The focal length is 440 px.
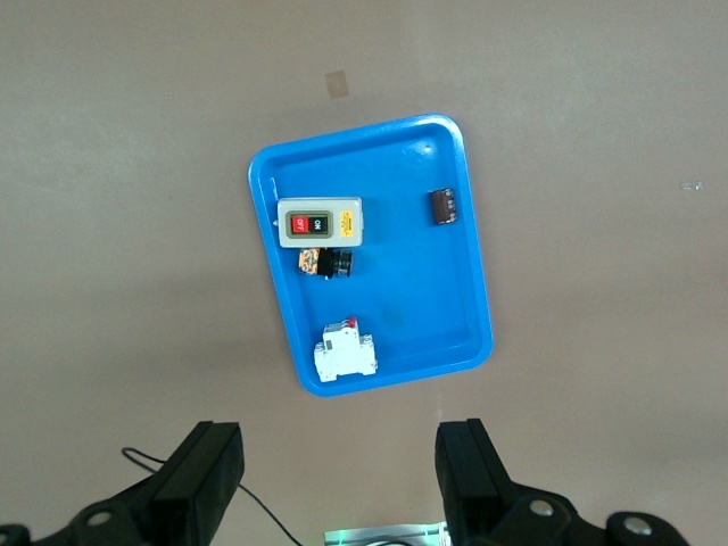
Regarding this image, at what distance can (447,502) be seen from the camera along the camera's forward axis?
163 mm

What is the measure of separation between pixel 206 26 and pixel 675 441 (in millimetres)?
869

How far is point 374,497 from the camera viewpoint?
672 millimetres

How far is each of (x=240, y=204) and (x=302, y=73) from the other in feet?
0.591

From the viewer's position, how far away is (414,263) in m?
0.593

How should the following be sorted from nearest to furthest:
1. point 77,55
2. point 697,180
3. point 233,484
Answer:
point 233,484 < point 77,55 < point 697,180

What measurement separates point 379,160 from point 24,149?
1.474 ft

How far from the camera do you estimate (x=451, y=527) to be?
6.25 inches

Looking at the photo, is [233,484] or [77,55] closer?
[233,484]

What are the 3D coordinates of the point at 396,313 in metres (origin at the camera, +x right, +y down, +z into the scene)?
(0.040, 0.049, 0.609)

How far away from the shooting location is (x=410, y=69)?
0.542m

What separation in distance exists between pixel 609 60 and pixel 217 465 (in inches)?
24.49

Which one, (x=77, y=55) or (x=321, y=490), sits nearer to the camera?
(x=77, y=55)

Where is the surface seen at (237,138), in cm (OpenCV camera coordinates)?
(-16.5, -17.6, 55.5)

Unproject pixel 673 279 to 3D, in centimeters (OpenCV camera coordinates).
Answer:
(42.4, 0.2, 60.5)

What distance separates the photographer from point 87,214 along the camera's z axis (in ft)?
1.874

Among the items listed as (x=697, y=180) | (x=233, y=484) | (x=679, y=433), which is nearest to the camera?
(x=233, y=484)

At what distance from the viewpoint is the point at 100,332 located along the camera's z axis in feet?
1.987

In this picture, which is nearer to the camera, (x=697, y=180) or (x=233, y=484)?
(x=233, y=484)

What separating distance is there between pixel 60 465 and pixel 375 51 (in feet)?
2.406

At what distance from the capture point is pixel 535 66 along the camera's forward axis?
0.544 metres

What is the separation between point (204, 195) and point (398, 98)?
10.91 inches

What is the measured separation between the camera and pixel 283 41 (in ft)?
1.745
